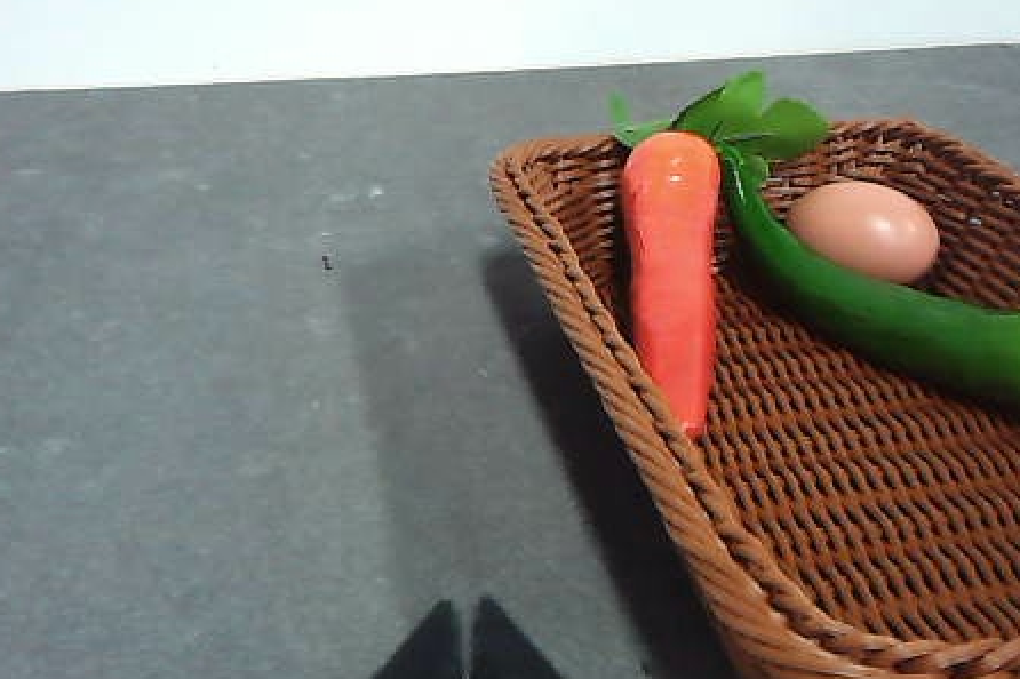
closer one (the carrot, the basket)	The basket
